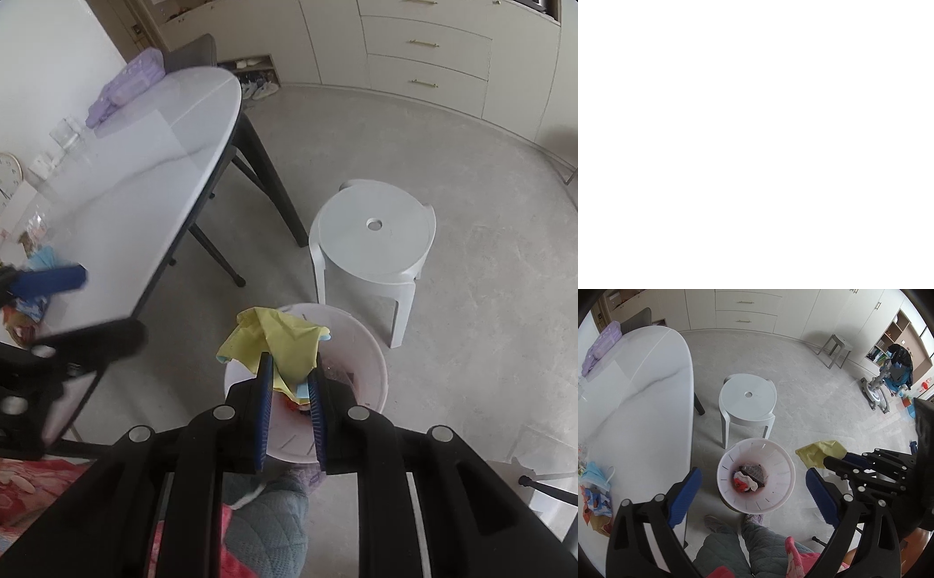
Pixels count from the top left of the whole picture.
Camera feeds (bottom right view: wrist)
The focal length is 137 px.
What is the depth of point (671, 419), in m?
0.217
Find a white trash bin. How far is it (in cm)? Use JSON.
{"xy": [786, 466], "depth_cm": 46.5}
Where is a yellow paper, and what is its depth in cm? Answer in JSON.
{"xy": [821, 452], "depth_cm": 15.4}
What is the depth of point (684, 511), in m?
0.074
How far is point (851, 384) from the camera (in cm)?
143.5
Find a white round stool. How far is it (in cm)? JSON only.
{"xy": [748, 399], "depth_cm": 62.1}
